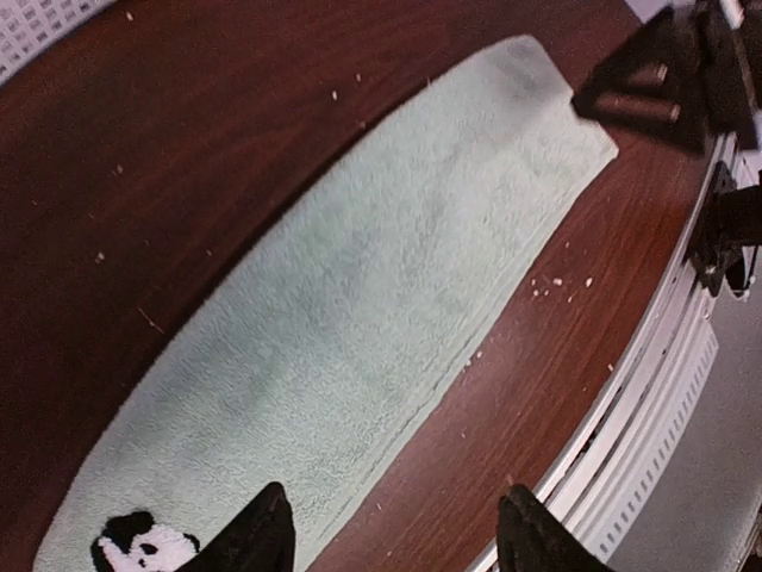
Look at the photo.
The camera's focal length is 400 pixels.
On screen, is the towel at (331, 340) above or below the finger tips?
Above
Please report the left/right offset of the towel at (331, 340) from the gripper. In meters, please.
Left 0.032m
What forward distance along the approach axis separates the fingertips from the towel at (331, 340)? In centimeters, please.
Approximately 10.9cm
